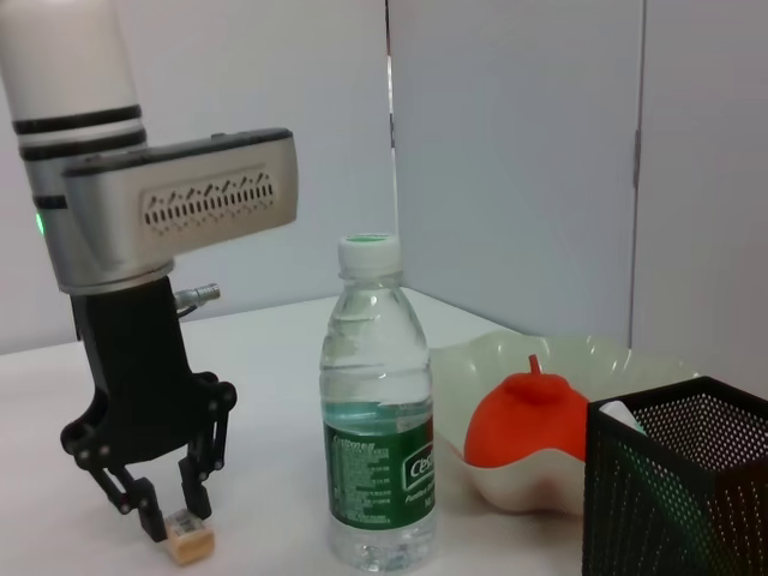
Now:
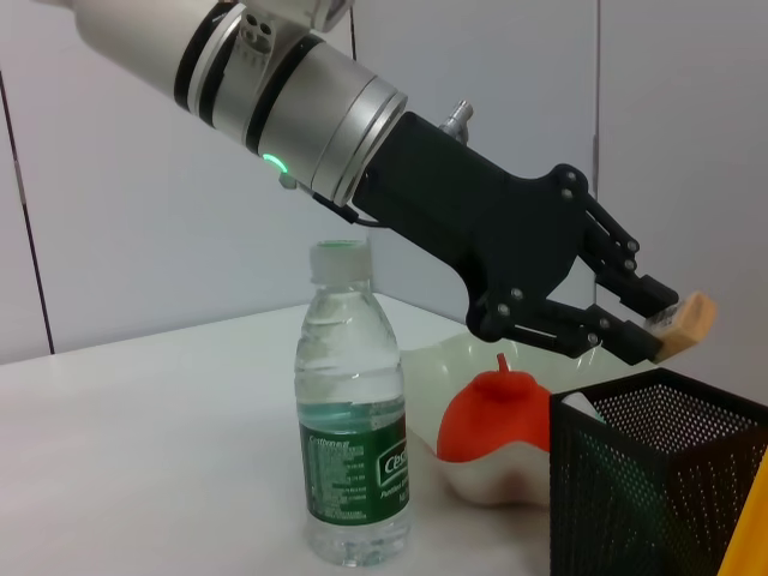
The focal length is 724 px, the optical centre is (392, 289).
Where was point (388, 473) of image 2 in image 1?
[413, 477]
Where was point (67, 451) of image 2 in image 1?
hidden
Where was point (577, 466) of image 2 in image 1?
[615, 478]
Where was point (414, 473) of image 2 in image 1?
[440, 476]
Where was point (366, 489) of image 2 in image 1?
[391, 492]
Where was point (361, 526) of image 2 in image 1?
[385, 530]
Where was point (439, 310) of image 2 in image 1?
[470, 307]
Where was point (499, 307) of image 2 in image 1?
moved
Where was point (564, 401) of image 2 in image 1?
[602, 409]
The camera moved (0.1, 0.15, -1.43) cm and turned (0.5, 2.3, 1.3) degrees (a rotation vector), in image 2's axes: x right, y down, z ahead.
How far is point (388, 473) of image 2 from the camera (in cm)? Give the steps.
In image 1: (413, 477)
Lens distortion: small
Without the rotation = (413, 477) rotated by (-0.5, -2.3, -1.3) degrees = (388, 483)
Shift in y = 483 - 473 = 10 px
Pixels from centre = 483 - 289 = 194 px
Depth = (focal length * move down - pixels from centre * move ahead) / shift = (724 * 0.15 - 194 * (-1.43)) / 10 = (108.6 - (-277.42)) / 10 = 386.02 / 10 = 38.6 cm
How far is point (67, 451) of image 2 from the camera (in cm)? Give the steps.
In image 1: hidden, so can't triangulate
Estimated depth ~ 56.5 cm
